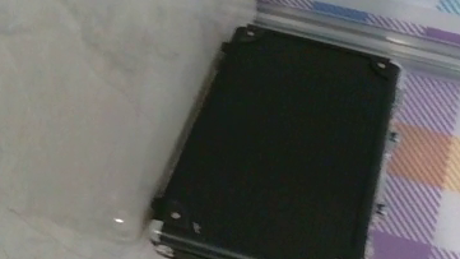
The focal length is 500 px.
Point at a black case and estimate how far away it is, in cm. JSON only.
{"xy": [264, 202], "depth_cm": 48.8}
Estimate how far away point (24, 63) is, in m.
0.236
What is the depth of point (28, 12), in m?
0.227
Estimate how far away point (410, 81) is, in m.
0.789
